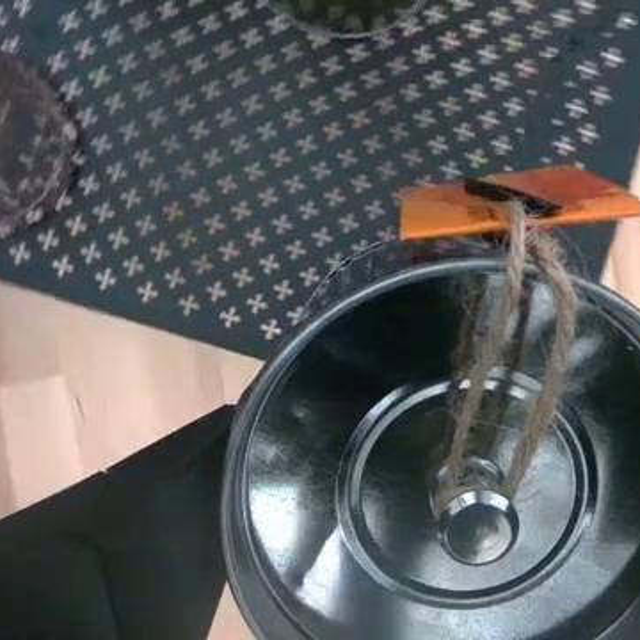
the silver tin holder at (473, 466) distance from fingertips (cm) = 2.2
